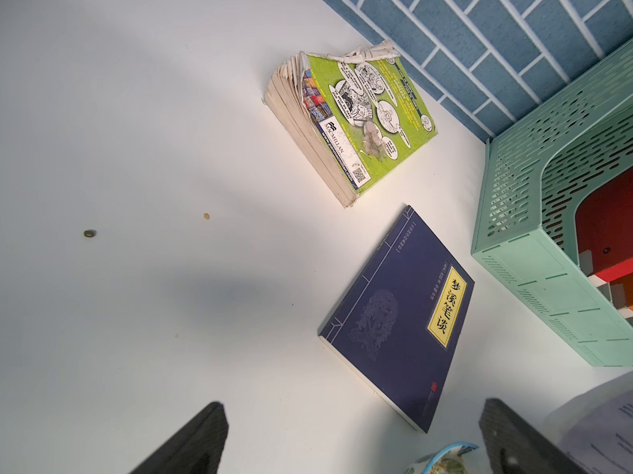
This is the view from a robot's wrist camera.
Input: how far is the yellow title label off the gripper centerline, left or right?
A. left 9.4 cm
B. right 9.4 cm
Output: B
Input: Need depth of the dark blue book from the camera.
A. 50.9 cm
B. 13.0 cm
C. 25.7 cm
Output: C
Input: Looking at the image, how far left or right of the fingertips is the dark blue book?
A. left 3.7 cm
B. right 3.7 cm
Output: B
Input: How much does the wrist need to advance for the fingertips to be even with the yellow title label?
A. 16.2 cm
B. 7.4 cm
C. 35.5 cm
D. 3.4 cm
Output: A
